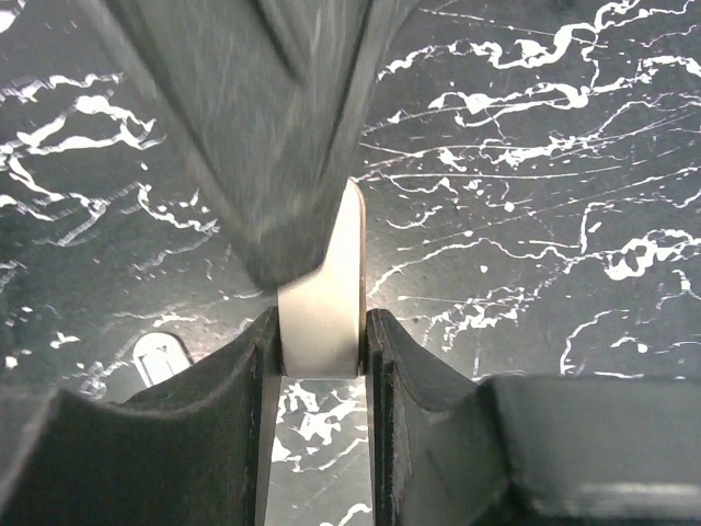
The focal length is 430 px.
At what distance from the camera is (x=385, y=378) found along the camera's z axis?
0.101 m

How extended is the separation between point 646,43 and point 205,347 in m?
0.396

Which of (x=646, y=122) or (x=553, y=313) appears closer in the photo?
(x=553, y=313)

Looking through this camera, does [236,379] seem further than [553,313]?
No

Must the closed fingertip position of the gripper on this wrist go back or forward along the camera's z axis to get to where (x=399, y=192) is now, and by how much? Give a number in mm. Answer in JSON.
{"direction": "forward", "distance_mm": 152}

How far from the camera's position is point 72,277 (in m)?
0.281

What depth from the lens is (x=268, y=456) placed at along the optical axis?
0.119 metres

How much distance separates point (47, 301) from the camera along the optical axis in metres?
0.278

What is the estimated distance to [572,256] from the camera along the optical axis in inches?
11.99

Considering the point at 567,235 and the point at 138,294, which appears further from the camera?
the point at 567,235

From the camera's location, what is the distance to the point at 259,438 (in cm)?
10.1

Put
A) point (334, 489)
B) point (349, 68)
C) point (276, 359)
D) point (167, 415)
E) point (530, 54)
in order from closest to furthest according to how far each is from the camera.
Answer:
point (167, 415), point (349, 68), point (276, 359), point (334, 489), point (530, 54)

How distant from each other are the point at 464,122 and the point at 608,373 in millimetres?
203

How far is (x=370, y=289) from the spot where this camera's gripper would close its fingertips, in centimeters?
14.5

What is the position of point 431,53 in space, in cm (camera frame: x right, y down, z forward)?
(5.9, -15.7, 31.5)

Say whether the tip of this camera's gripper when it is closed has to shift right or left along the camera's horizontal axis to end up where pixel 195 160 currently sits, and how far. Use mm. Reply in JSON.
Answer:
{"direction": "left", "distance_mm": 18}

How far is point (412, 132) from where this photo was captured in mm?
307

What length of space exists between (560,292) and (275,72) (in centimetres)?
28.6

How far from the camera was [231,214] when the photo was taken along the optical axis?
0.074 meters

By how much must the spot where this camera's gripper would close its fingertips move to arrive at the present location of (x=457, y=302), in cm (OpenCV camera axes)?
(8.1, 0.8, 14.6)

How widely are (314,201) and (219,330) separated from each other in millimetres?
228

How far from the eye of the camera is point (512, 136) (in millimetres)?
312

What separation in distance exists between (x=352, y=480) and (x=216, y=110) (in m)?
0.266

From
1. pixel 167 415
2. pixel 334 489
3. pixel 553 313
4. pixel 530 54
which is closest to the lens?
pixel 167 415

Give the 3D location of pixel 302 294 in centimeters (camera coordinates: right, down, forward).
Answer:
(-1.3, 0.7, 11.8)

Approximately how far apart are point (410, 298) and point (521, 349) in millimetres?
85

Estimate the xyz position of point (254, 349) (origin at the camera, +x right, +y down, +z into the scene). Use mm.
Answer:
(-23, 19, 102)
